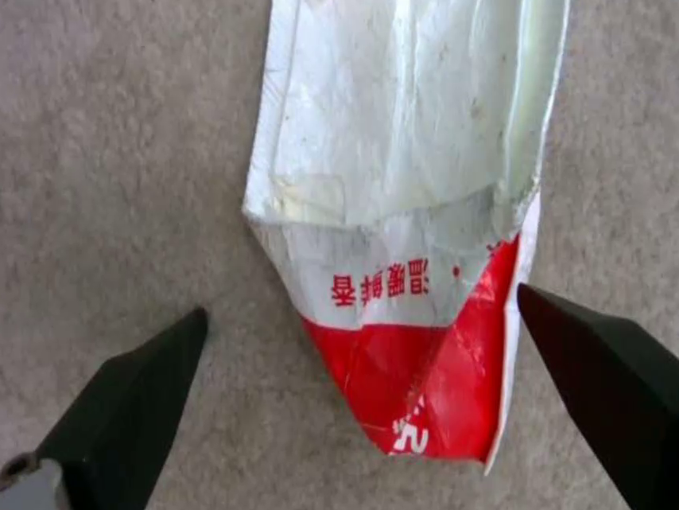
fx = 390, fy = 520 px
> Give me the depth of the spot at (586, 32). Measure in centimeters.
16.6
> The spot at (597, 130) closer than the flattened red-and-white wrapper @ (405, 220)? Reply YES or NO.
NO
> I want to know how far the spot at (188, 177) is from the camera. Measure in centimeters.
11.6
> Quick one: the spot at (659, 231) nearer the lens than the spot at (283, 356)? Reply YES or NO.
NO
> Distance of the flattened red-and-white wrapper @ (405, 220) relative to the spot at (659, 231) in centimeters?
14.7
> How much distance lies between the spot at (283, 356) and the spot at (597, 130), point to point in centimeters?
15.0
